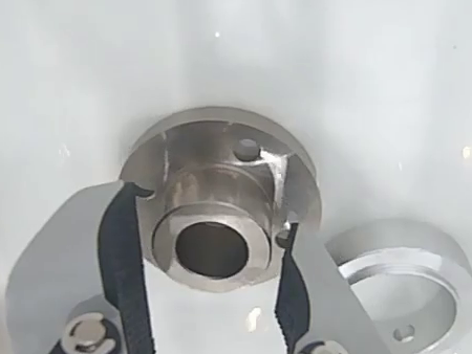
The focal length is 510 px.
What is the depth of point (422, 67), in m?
0.12
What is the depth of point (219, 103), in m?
0.13
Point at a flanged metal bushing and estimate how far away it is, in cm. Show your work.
Position in the image: (229, 180)
Opposite edges: (198, 109), (251, 283)
Size in pixels = √((251 - 198)² + (283 - 109)²) = 182 px
Real size ≈ 4.6 cm
Depth = focal length · real size / size in pixels = 510 · 4.6 / 182 = 12.9 cm
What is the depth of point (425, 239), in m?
0.14
